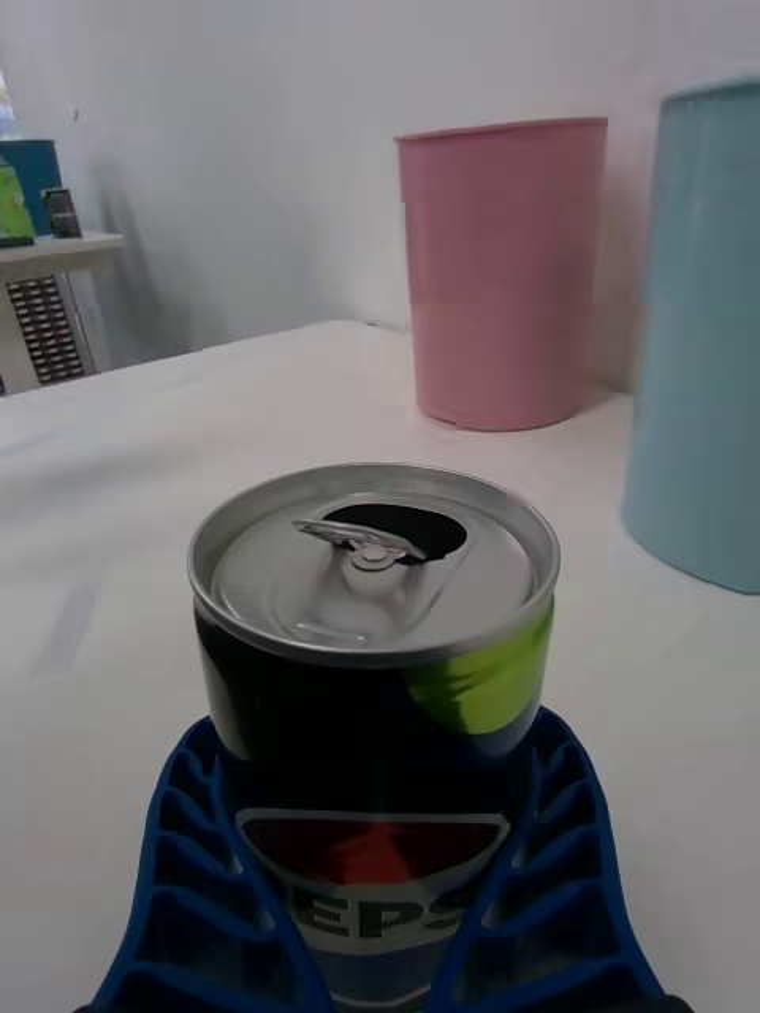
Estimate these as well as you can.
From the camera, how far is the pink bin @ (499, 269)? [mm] 457 millimetres
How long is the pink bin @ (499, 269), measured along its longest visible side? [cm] 22.1 centimetres
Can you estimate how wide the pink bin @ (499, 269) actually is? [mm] 146 millimetres
